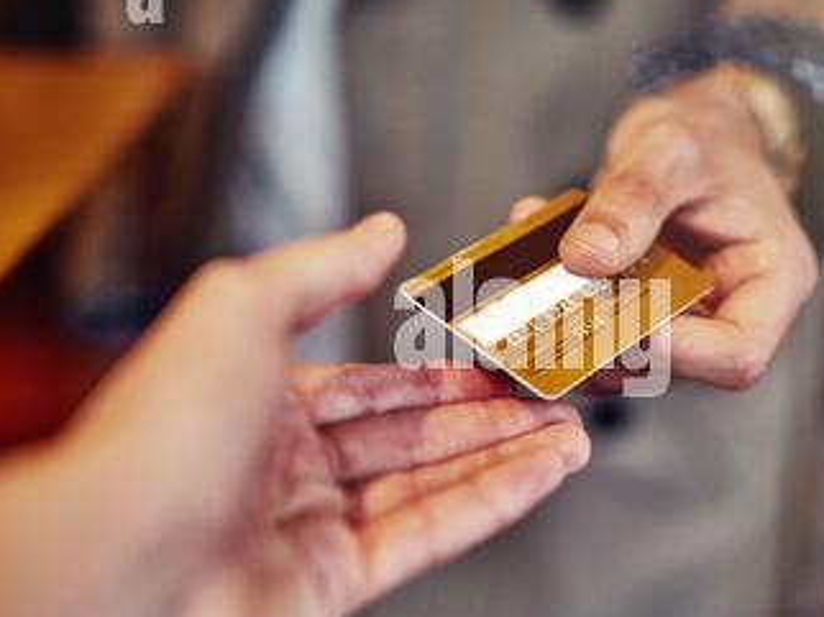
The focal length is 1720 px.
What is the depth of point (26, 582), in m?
0.418
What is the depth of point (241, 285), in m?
0.442
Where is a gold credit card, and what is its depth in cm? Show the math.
Position in the image: (551, 300)
Opposite edges: (400, 290), (702, 298)
Size in the image = √((702 − 400)² + (298 − 290)²) = 302 px
True size ≈ 8.8 cm
Distance = focal length × true size / size in the image = 1720 × 8.8 / 302 = 50.1 cm
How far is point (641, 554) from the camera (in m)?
0.725
